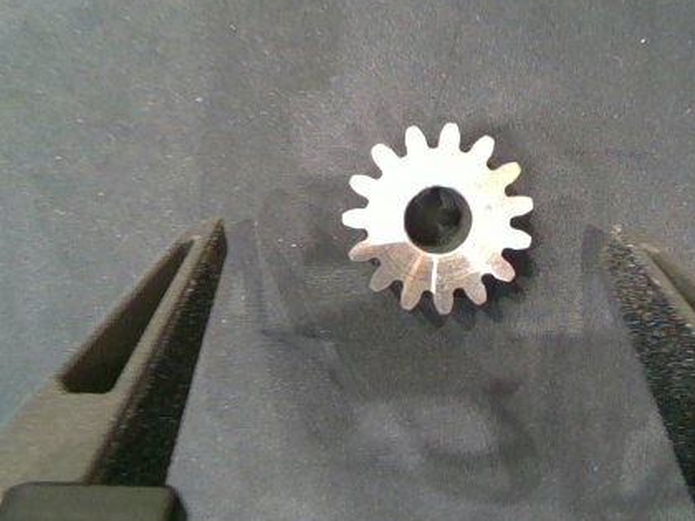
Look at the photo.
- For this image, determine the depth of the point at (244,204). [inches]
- Depth: 5.8 inches.
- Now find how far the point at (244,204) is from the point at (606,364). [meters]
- ~0.111 meters
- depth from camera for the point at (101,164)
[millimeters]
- 149 millimeters.
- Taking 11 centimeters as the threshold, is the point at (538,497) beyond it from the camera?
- yes
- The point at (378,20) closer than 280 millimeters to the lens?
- yes
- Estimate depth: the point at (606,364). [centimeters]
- 14.9 centimeters or so.
